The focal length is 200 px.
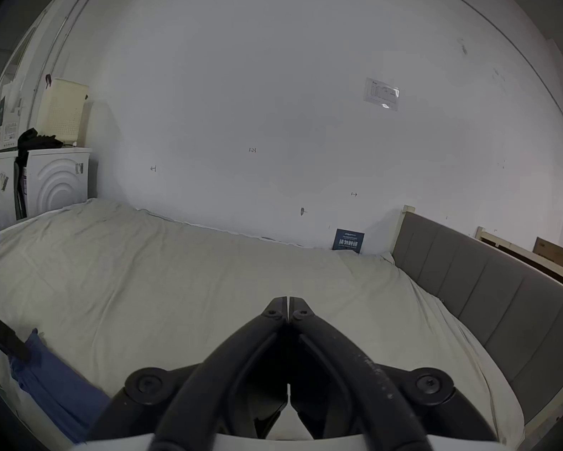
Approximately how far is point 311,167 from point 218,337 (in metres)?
0.932

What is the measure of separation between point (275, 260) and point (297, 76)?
997 millimetres

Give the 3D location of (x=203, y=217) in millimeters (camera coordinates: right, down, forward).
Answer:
(-476, -45, 1173)

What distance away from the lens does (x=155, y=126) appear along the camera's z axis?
1.040 meters

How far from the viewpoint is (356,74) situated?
2.978 feet

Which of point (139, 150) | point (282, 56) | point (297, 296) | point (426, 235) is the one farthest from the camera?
point (139, 150)

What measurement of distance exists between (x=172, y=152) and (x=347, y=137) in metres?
1.049

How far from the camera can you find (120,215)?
2.929 feet

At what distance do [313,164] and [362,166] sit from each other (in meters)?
0.284

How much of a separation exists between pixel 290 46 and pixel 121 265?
4.467ft

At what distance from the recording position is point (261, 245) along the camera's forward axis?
1009 millimetres

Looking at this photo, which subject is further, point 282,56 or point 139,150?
point 139,150

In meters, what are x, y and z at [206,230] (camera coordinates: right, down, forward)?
(-0.400, 0.030, 1.034)

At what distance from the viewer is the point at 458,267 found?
537 millimetres

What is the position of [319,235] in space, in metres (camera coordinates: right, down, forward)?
(0.220, 0.057, 1.169)

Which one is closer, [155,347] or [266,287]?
[155,347]

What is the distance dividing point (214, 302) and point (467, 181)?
1.677 m

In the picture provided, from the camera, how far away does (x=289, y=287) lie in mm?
671

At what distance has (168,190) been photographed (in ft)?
3.753

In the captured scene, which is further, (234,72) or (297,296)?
(234,72)

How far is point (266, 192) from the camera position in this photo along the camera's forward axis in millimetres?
1120

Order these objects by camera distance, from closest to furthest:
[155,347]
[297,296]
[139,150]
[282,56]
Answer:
[155,347] < [297,296] < [282,56] < [139,150]

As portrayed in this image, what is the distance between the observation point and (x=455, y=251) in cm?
57.2
